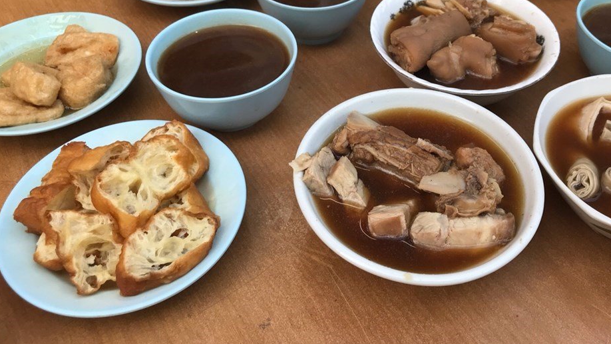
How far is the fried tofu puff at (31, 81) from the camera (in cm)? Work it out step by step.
Opposite edges: (2, 76), (59, 91)
Physical size ≈ 4.6 cm
Size in the image = √((59 - 2)² + (91 - 76)²) = 59 px
Focal length ≈ 560 px
Depth = focal length × physical size / size in the image = 560 × 4.6 / 59 = 43.7 cm
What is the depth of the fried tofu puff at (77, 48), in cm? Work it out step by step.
Opposite edges: (48, 47), (119, 46)
Physical size ≈ 6.2 cm
Size in the image = √((119 - 48)² + (47 - 46)²) = 71 px
Depth = focal length × physical size / size in the image = 560 × 6.2 / 71 = 48.9 cm
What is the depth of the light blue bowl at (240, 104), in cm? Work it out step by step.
Opposite edges: (144, 66), (295, 66)
Physical size ≈ 11.7 cm
Size in the image = 295 - 144 = 151 px
Depth = focal length × physical size / size in the image = 560 × 11.7 / 151 = 43.4 cm
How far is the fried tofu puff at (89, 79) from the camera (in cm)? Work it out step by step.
Opposite edges: (59, 77), (113, 77)
Physical size ≈ 4.3 cm
Size in the image = 113 - 59 = 54 px
Depth = focal length × physical size / size in the image = 560 × 4.3 / 54 = 44.6 cm
